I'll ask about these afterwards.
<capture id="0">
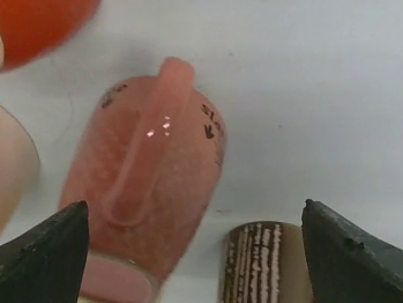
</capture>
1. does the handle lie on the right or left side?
Left
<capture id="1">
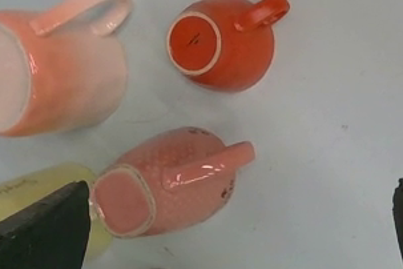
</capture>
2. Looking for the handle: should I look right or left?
Right
